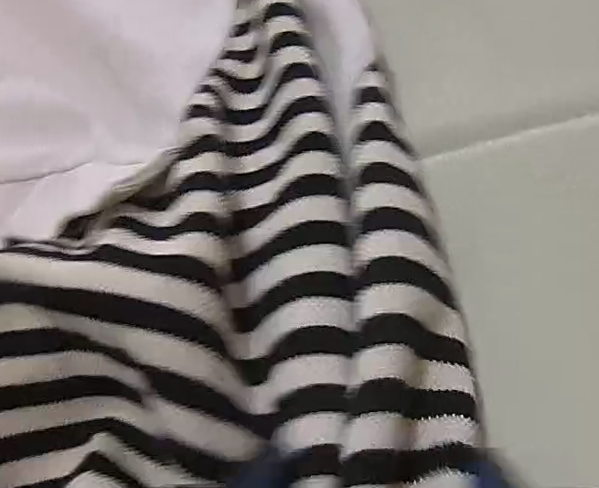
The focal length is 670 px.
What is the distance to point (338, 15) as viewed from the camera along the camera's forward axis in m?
0.265

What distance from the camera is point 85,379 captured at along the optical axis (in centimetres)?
16.7

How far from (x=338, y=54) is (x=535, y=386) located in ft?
0.467

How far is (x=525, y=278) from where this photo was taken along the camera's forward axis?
19.8 cm

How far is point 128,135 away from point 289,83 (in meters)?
0.059

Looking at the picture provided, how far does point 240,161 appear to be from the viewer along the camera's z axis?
21.9 cm

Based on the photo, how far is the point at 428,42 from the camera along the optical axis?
0.256 m

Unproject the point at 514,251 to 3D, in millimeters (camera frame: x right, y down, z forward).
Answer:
(65, 2, 203)

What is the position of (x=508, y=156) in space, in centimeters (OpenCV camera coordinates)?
(6.9, -3.0, 22.2)

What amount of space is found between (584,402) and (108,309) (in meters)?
0.132

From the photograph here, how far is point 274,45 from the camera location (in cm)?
24.2

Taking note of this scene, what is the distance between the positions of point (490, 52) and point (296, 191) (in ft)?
0.341

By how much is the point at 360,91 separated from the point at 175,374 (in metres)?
0.120

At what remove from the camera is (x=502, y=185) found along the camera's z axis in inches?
8.50

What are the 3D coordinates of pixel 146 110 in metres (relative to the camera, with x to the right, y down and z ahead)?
(-0.056, -0.049, 0.243)

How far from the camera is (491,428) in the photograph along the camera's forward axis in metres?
0.177

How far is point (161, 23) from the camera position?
0.272m
